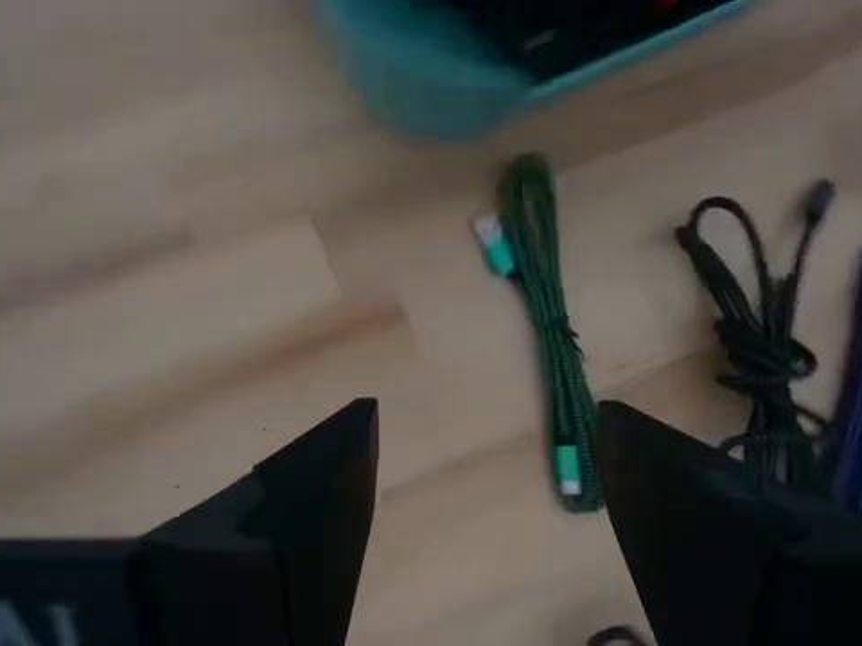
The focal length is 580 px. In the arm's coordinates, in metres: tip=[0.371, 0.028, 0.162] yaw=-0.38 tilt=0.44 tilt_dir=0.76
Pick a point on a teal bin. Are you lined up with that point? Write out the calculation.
Teal bin: at (444, 90)
Going straight down, the gripper lands at: (395, 387)
Error right in the image ≈ 0.020 m
Error up in the image ≈ 0.138 m
Image right, in the arm's axes = (cos(yaw), sin(yaw)) = (cos(-0.38), sin(-0.38)) = (0.929, -0.371)
Image up, in the arm's axes = (-sin(yaw), cos(yaw)) = (0.371, 0.929)
Move = error right × image right + error up × image up = 0.020 × (0.929, -0.371) + 0.138 × (0.371, 0.929) = (0.070, 0.121) m
Target = tip + move = (0.371, 0.028) + (0.070, 0.121) = (0.441, 0.149) m
Length of the move = √(0.070² + 0.121²) = 0.140 m
Lined up (within 0.02 m)? 0.140 ≥ 0.02, so no
